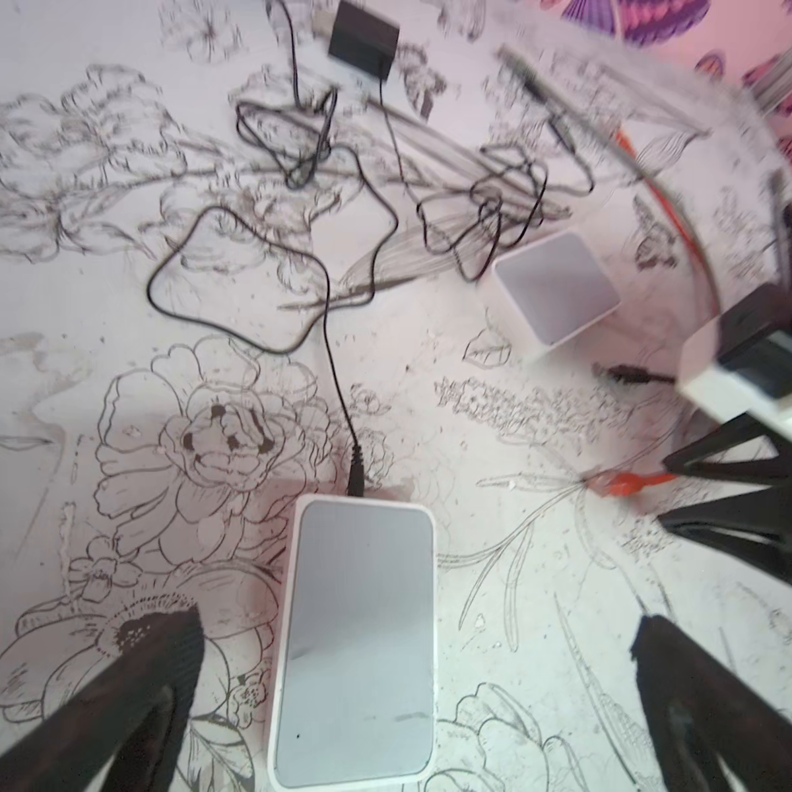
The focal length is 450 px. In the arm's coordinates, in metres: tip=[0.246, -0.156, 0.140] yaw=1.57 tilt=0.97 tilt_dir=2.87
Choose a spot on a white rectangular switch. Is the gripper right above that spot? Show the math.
White rectangular switch: at (356, 644)
Going straight down, the gripper lands at: (314, 633)
Error right in the image ≈ 0.018 m
Error up in the image ≈ -0.004 m
Image right, in the arm's axes = (cos(yaw), sin(yaw)) = (cos(1.57), sin(1.57)) = (0.001, 1.000)
Image up, in the arm's axes = (-sin(yaw), cos(yaw)) = (-1.000, 0.001)
Move = error right * image right + error up * image up = 0.018 * (0.001, 1.000) + (-0.004) * (-1.000, 0.001) = (0.004, 0.018) m
New position = tip + move = (0.246, -0.156) + (0.004, 0.018) = (0.250, -0.138) m
Length of the move = sqrt(0.004^2 + 0.018^2) = 0.018 m
Lined up (within 0.02 m)? 0.018 < 0.02, so yes
